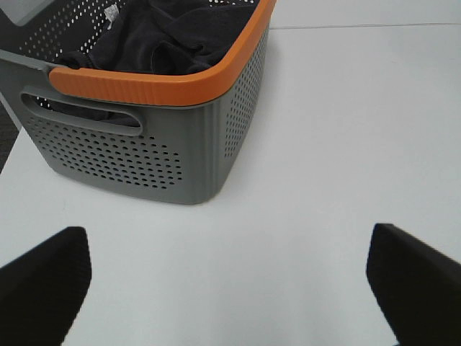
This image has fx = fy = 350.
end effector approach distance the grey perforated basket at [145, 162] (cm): 23.9
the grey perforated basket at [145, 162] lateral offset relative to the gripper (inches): left 3.3
